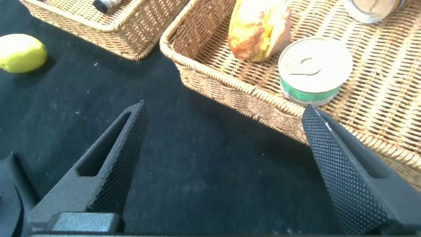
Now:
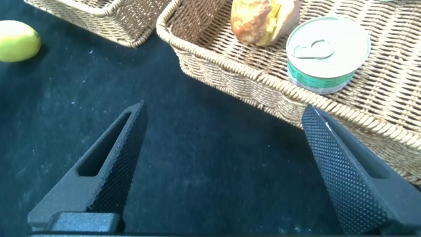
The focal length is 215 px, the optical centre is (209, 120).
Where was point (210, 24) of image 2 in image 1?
[209, 40]
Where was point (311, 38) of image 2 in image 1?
[300, 56]
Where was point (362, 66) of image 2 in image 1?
[347, 81]
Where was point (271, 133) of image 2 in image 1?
[265, 142]
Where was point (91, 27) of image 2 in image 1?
[96, 41]
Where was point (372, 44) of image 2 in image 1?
[356, 61]
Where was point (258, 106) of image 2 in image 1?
[253, 117]
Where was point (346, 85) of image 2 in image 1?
[333, 99]
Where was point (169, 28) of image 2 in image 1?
[171, 45]
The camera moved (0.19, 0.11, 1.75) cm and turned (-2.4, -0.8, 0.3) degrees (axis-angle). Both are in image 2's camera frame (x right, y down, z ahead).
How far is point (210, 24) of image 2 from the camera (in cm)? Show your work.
In image 1: (209, 40)
Lens distortion: small
Corrected for the turn = (209, 40) rotated by (2.4, 0.8, -0.3) degrees = (212, 30)
Parallax in y = 30 - 24 = 6 px, too small to triangulate
Depth by eye ~ 28.8 cm
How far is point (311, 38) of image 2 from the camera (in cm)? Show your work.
In image 1: (300, 56)
Lens distortion: small
Corrected for the turn = (300, 56) rotated by (2.4, 0.8, -0.3) degrees = (304, 45)
Parallax in x = 304 - 311 = -7 px, too small to triangulate
Depth by eye ~ 19.5 cm
